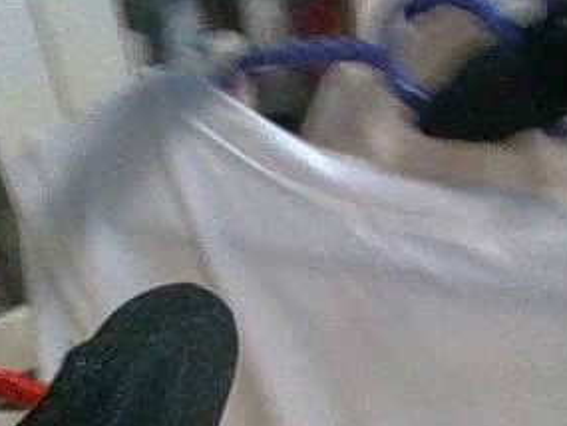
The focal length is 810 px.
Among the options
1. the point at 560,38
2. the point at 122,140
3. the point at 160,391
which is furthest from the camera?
the point at 122,140

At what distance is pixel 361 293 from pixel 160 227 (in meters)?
0.078

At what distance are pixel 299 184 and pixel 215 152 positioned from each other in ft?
0.106

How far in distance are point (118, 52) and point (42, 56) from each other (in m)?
0.058

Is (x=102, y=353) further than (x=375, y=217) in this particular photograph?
No

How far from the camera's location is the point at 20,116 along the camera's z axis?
2.150 ft

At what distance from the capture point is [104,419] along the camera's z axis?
7.0 centimetres

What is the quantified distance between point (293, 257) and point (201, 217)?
3.6 centimetres

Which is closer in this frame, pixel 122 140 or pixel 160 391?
pixel 160 391

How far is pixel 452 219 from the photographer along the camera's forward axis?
27.7 cm

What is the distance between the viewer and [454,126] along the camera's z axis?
0.249 m

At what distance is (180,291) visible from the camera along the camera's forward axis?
0.330ft

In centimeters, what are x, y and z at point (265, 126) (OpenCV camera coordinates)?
(-0.5, -2.9, 28.1)

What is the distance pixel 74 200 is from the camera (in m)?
0.315

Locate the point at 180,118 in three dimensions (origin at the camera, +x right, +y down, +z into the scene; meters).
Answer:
(-0.036, -0.033, 0.298)

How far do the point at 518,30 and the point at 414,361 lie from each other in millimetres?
130

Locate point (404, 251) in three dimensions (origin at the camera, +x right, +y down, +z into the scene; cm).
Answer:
(4.3, 1.4, 28.6)

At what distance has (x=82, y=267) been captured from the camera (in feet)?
1.037

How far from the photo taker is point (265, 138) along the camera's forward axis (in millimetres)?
281

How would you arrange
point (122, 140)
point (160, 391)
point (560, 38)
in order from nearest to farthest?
point (160, 391) → point (560, 38) → point (122, 140)

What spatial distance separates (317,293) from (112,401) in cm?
22.9

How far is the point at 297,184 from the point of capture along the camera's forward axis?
0.965ft
